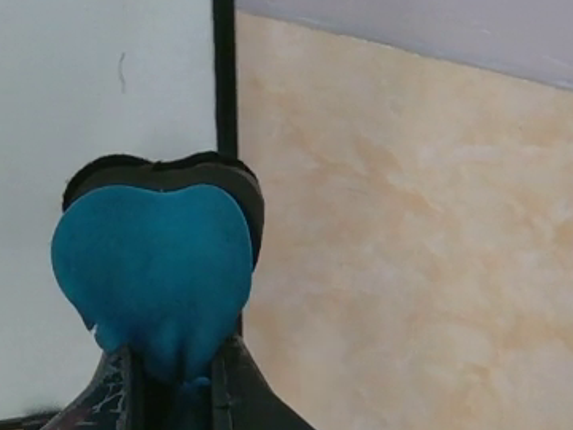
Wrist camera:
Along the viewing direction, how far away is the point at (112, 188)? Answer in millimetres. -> 112 mm
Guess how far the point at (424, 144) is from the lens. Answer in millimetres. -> 340 mm
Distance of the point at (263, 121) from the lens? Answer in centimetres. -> 32.6 cm
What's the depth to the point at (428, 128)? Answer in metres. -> 0.344 m
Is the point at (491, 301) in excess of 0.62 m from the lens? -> no
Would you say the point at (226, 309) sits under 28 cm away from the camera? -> yes
